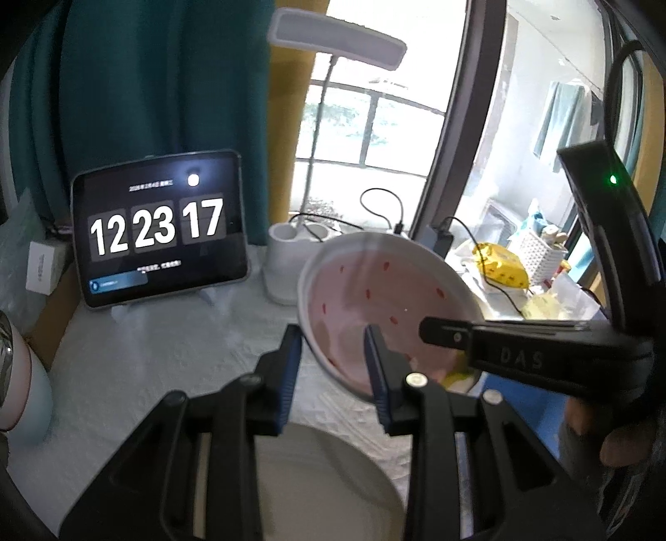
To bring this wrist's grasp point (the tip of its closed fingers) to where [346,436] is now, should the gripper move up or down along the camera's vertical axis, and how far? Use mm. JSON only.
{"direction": "down", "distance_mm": 126}

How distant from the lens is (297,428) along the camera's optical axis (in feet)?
0.563

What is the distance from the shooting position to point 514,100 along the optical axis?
4.700 feet

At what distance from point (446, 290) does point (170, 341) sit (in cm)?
28.5

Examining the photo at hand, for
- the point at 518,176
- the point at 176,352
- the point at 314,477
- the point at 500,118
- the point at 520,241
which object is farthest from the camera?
the point at 518,176

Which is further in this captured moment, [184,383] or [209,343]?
[209,343]

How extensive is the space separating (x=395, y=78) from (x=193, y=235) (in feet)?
6.564

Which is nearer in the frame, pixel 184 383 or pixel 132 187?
pixel 184 383

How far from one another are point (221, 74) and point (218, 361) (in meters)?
0.327

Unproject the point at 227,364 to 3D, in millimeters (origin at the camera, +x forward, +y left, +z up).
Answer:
(243, 110, -103)

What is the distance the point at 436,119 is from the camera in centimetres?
178.3

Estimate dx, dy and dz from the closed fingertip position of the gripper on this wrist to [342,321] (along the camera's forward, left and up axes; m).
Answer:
(0.046, -0.008, -0.003)

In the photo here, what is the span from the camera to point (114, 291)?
23.7cm

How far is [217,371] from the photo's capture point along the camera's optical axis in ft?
0.760

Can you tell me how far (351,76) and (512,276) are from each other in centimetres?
176.0

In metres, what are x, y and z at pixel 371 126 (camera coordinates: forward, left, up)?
(1.745, -0.309, 1.099)

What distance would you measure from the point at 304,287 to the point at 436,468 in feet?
0.348

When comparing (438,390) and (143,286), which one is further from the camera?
(143,286)

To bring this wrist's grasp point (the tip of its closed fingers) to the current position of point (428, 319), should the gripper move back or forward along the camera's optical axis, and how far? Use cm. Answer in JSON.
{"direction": "forward", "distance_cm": 2.5}

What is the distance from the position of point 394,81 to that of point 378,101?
0.789 feet

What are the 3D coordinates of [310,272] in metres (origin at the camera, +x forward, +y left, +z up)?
(0.142, 0.012, -0.002)

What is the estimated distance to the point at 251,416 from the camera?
0.067 m

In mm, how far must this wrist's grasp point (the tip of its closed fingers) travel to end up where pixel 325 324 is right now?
38

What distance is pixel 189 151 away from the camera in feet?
0.922

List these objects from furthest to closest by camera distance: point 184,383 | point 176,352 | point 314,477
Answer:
point 176,352 > point 184,383 > point 314,477

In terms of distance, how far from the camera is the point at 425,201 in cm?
55.8

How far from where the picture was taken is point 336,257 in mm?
167
